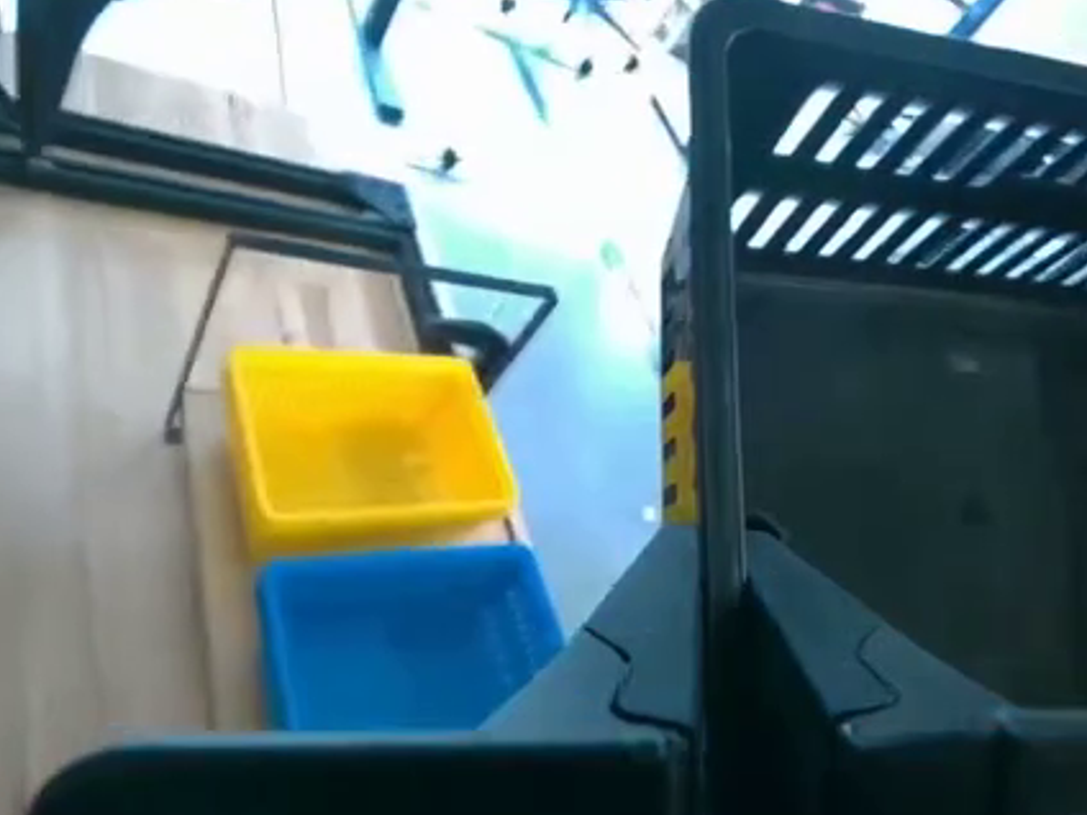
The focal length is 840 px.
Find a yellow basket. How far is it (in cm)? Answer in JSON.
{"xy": [373, 467], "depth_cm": 59.0}
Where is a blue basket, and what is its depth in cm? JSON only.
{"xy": [406, 631], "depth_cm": 50.8}
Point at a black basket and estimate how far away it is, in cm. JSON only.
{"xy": [1052, 280], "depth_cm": 19.9}
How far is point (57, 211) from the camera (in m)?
0.587
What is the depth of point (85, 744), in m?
0.408
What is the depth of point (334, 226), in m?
0.723
